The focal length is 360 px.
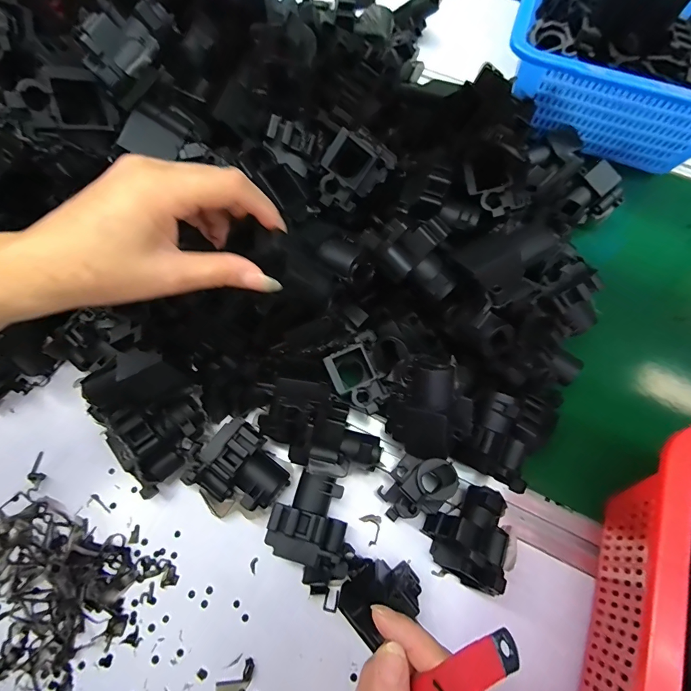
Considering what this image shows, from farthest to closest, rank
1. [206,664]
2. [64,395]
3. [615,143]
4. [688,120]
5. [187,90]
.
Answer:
[615,143], [688,120], [64,395], [187,90], [206,664]

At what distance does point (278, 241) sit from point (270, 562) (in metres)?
0.254

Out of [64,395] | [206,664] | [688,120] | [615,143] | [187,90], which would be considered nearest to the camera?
[206,664]

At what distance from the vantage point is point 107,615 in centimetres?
28.1

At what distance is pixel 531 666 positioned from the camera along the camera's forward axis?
0.893 feet

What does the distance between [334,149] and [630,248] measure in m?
0.493

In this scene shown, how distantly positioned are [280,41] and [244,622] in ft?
1.432

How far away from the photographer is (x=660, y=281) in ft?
1.730

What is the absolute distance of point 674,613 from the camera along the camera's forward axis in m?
0.195

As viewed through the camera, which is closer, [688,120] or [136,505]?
[136,505]

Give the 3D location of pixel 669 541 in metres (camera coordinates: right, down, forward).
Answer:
(0.187, 0.113, 0.210)

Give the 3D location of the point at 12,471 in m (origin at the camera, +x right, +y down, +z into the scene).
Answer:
(-0.318, 0.120, 0.347)

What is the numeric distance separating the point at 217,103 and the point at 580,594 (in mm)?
499

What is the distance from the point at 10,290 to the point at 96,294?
0.118 feet

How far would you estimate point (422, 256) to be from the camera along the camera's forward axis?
26.6 centimetres

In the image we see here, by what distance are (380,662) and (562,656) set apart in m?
0.199

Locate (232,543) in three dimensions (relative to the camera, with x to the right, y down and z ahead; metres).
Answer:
(-0.094, 0.165, 0.302)

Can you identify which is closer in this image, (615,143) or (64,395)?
(64,395)

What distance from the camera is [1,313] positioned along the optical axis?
184mm

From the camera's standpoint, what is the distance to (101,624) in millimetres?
277

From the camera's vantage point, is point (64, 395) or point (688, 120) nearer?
point (64, 395)

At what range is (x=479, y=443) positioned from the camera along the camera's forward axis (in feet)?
0.973

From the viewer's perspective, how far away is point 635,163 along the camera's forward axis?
1.578 feet
